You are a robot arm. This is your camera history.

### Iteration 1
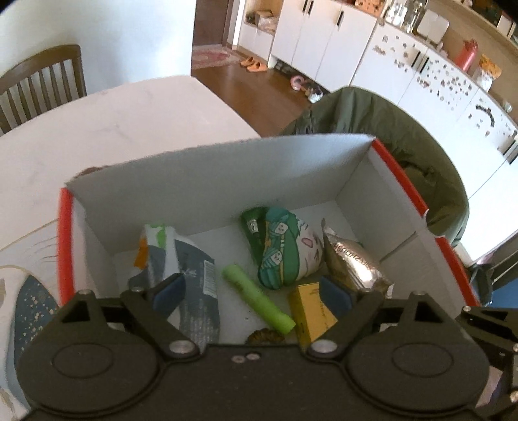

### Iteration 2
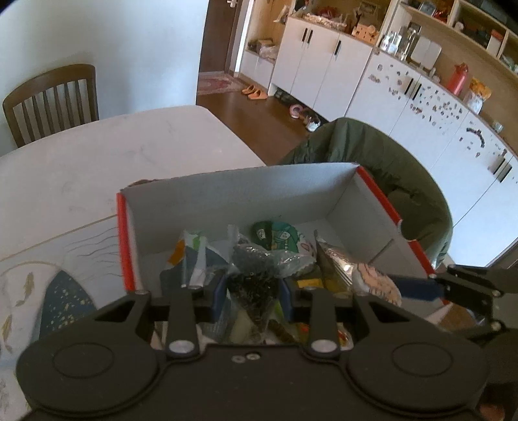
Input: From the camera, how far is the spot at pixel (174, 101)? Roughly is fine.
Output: The camera is 115 cm from the spot at pixel (174, 101).
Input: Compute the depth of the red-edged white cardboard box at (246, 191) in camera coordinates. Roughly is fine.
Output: The camera is 25 cm from the red-edged white cardboard box at (246, 191).
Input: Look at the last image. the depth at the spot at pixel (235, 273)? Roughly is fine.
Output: Roughly 16 cm.
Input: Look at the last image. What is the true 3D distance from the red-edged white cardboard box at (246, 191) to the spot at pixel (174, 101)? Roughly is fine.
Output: roughly 117 cm
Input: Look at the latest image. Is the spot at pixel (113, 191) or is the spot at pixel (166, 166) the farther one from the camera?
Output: Looks like the spot at pixel (166, 166).
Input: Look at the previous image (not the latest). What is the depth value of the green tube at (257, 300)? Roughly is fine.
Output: 21 cm or so.
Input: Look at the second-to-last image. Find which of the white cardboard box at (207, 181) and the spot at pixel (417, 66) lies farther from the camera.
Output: Probably the spot at pixel (417, 66).
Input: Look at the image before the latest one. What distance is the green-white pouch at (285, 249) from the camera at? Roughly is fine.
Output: Roughly 21 cm.
